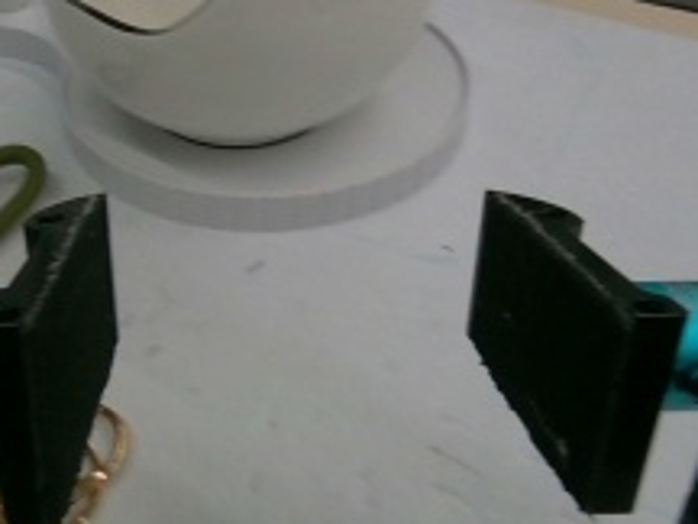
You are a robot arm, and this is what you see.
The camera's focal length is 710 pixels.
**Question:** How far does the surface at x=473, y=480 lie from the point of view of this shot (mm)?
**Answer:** 181 mm

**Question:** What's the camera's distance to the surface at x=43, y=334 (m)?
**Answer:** 0.076 m

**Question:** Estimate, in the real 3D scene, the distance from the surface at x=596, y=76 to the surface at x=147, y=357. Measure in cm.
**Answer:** 23.8 cm

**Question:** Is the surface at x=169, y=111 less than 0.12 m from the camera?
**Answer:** no

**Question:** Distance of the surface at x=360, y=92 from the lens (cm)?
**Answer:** 23.7 cm

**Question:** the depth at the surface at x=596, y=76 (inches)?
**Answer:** 13.0 in

